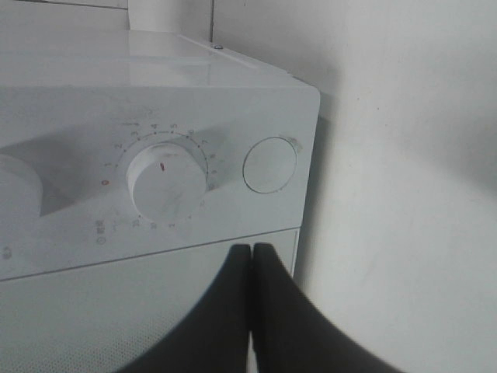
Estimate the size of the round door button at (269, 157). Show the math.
Real span ≈ 3.4 cm
Edge pixels: (269, 137), (269, 193)
Span in the image = 193 − 137 = 56 px
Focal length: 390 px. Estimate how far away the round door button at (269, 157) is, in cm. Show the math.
Depth = focal length × real span / span in the image = 390 × 3.4 / 56 = 23.7 cm
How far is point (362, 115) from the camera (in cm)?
21.9
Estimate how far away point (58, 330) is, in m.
0.21
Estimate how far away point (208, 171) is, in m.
0.21
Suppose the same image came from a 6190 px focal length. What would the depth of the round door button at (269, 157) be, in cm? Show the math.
Depth = focal length × real span / span in the image = 6190 × 3.4 / 56 = 375.8 cm
